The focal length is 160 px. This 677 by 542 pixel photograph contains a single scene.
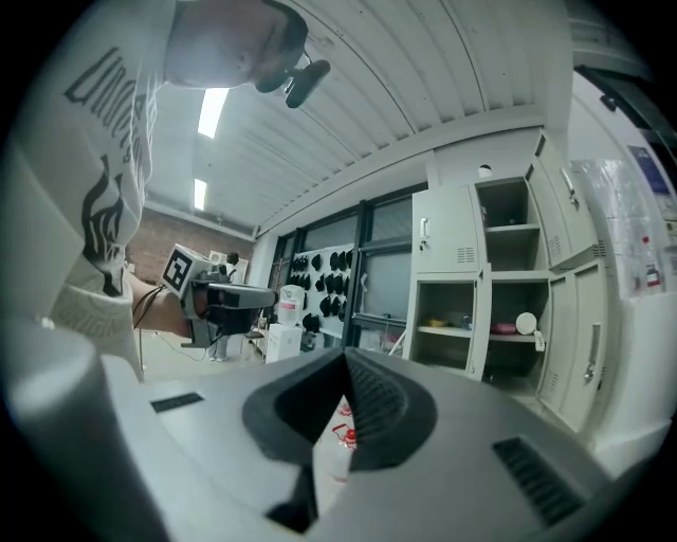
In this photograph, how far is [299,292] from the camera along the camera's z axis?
6.037 ft

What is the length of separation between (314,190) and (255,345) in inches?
124.00

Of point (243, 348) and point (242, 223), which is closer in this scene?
point (243, 348)

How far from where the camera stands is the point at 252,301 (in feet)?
0.701

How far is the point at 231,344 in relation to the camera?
2.513 meters

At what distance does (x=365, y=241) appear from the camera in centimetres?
196.4

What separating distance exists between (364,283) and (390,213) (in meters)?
0.942

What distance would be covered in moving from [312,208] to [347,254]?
1053 mm

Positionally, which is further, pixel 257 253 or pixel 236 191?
pixel 257 253

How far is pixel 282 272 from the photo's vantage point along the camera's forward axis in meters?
3.299

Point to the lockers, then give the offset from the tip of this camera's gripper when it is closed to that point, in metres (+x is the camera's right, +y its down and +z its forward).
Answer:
[477, 285], offset (0.523, 0.006, 0.399)

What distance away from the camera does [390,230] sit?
6.080 ft

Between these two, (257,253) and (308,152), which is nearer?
(308,152)

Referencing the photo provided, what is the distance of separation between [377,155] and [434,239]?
148.0 centimetres

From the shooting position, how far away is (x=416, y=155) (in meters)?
1.309

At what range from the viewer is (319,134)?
1.434 meters

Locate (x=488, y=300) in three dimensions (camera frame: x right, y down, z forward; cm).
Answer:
(53.8, 11.2, 46.6)

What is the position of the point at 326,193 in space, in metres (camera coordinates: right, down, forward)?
(-0.243, -1.117, 2.182)
